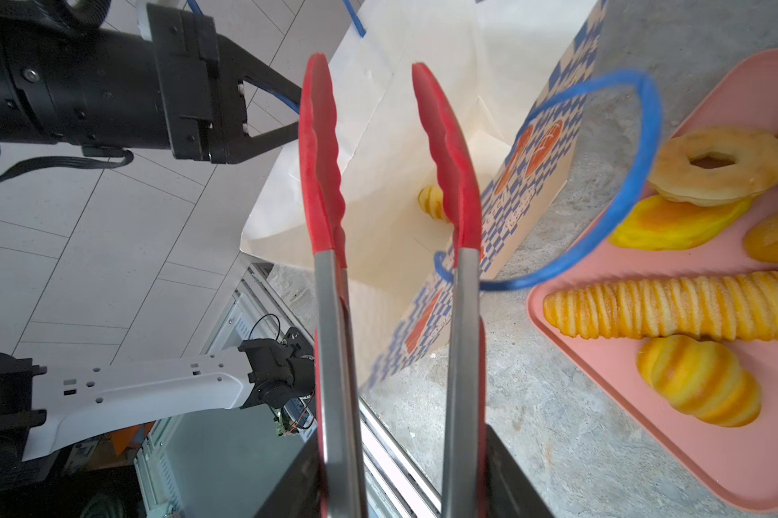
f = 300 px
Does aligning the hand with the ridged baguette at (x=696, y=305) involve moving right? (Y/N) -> Y.
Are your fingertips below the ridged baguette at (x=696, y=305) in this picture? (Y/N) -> Y.
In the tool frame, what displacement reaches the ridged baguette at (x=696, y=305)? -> Right 28.7 centimetres, then down 7.8 centimetres, then forward 19.0 centimetres.
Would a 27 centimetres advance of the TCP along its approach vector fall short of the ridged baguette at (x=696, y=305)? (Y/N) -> N.
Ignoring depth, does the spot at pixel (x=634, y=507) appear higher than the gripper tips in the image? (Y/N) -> N.
